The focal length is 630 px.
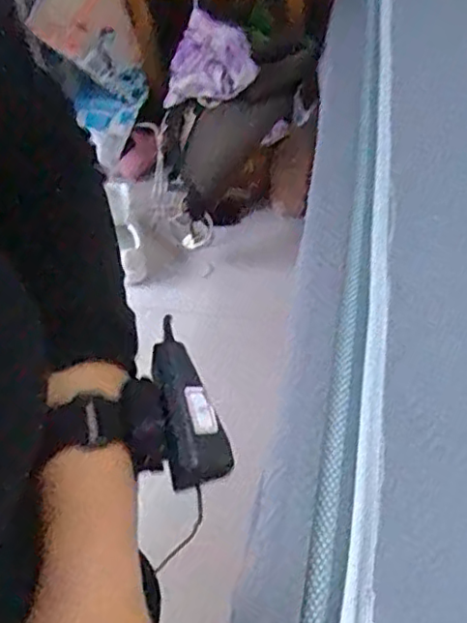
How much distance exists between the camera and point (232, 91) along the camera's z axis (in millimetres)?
1655

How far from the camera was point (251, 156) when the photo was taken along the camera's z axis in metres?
1.774

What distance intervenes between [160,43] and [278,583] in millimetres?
1474

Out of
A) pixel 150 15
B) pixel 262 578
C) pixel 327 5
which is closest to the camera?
pixel 262 578

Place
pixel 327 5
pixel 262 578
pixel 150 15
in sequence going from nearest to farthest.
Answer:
pixel 262 578 < pixel 327 5 < pixel 150 15

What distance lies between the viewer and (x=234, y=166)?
5.918 feet

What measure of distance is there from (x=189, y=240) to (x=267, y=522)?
1064mm

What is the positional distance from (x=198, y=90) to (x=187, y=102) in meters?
0.048

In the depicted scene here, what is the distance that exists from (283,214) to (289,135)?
0.734ft

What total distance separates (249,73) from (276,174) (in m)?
0.287

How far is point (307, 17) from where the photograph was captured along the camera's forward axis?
160.6cm

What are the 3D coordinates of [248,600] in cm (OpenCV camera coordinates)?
(1.8, 34.9, 79.4)

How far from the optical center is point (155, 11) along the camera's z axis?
1.695 meters

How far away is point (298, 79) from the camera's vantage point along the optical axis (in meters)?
1.689

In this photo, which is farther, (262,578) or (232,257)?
(232,257)

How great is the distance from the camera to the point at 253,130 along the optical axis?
1751 mm

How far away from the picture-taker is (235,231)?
1.836 metres

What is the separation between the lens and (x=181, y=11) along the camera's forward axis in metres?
1.670

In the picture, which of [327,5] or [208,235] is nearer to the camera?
[327,5]

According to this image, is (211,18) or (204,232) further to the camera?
(204,232)

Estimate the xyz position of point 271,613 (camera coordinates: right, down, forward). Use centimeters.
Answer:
(4.4, 35.2, 76.5)

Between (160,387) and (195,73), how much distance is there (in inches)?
61.15

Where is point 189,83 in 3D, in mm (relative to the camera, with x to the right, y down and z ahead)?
(-124, -636, 1732)
